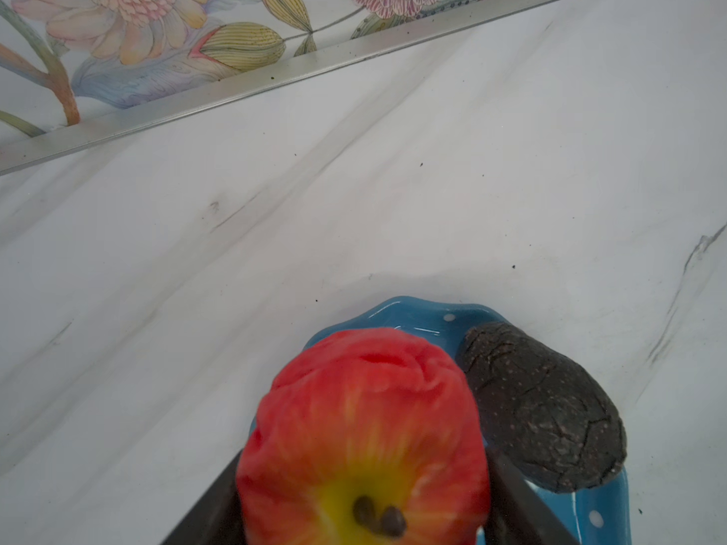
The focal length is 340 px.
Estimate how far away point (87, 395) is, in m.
0.205
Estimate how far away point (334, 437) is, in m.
0.068
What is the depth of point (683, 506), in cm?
18.5
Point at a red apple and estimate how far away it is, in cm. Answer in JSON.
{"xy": [363, 470], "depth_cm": 6.8}
